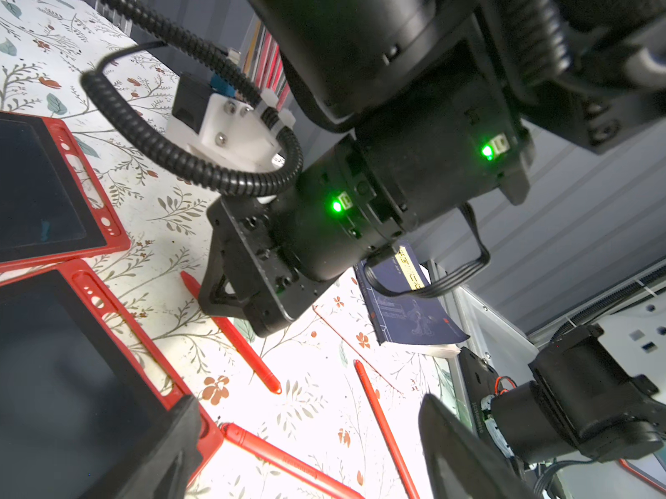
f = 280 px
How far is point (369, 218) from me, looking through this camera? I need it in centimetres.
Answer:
I'd say 12.4 cm.
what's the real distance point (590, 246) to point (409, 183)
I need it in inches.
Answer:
Approximately 23.5 in.
